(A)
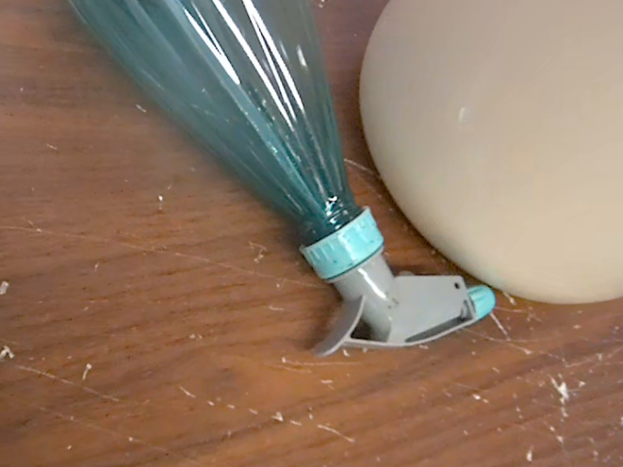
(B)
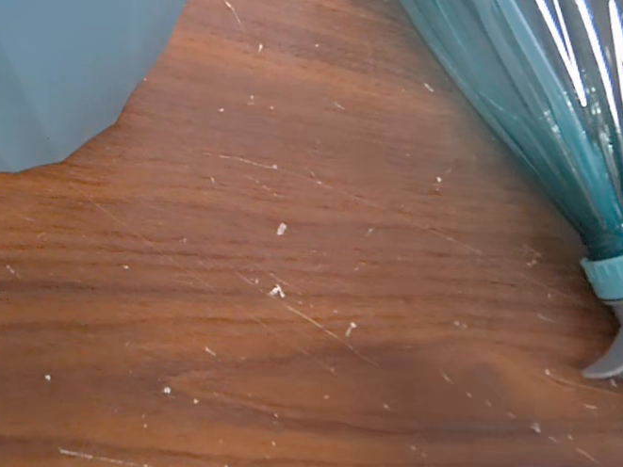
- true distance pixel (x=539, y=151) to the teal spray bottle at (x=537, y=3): 2.0 inches
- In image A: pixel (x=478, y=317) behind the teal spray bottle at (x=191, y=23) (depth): 2.9 inches
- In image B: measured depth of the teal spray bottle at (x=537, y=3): 10.1 inches
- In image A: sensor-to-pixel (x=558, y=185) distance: 10.0 inches
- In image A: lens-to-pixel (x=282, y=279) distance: 10.8 inches
